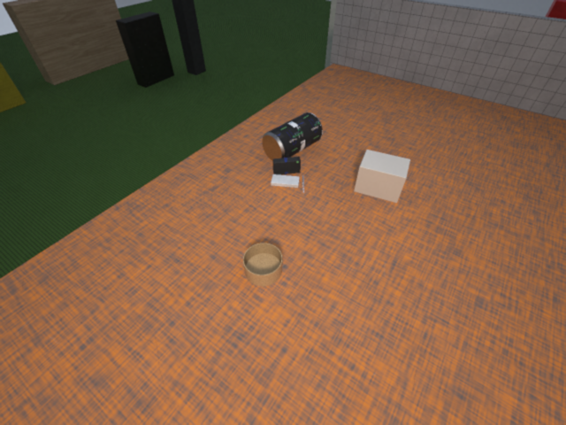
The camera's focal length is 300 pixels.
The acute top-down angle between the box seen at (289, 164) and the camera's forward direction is 81°.
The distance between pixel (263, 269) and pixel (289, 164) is 0.231 meters.
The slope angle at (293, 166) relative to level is 90°.
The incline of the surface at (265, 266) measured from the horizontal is 0°.
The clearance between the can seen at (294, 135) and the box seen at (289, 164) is 0.006 meters.
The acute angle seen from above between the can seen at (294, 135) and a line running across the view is 44°.
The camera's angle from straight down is 44°.
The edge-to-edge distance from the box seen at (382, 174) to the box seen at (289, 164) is 0.112 meters.
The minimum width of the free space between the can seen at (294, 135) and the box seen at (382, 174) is 0.119 meters.
